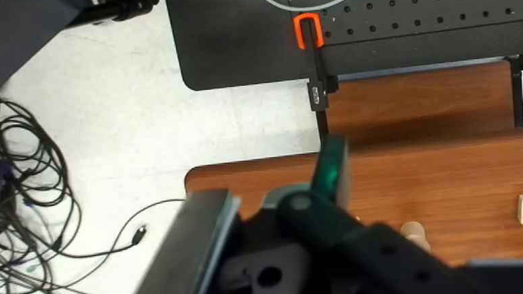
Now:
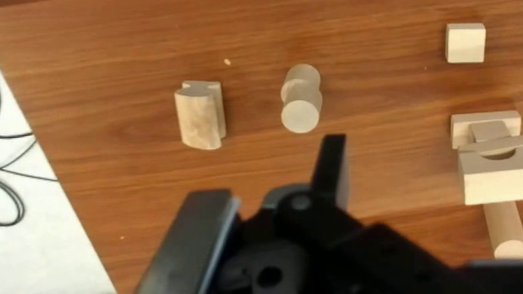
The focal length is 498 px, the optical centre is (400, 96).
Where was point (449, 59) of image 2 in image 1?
[522, 221]
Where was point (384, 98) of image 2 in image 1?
[469, 248]
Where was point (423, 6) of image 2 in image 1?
[502, 182]
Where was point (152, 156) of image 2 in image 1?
hidden
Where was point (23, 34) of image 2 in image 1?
hidden
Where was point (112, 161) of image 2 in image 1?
hidden
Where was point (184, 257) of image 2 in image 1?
on the gripper
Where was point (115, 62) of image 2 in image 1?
hidden
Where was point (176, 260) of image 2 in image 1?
on the gripper
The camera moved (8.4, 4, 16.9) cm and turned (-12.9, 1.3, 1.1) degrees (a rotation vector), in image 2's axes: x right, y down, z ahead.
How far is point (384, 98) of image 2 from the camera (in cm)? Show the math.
In image 1: (469, 248)
Lens distortion: small
Corrected for the turn = (469, 248) rotated by (12.9, -1.3, -1.1) degrees = (457, 130)
Parallax in x = 457 - 384 = 73 px
Pixels from centre = 457 - 400 = 57 px
Depth = (focal length × move right - pixels from centre × move ahead) / parallax = (498 × 8.4 - 57 × 16.9) / 73 = (4183.2 - 963.3) / 73 = 3219.9 / 73 = 44.1 cm
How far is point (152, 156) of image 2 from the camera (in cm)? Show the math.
In image 1: hidden, so can't triangulate
Estimated depth ≈ 46.1 cm
